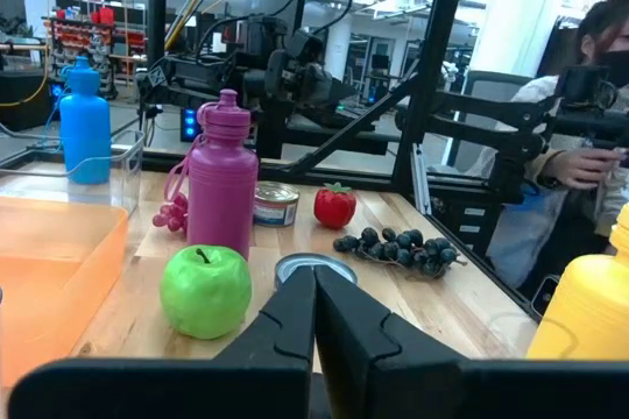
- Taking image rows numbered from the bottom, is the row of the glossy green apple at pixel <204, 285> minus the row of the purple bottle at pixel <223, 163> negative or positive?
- negative
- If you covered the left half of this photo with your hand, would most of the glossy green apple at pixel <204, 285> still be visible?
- no
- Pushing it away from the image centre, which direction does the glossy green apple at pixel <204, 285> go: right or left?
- left
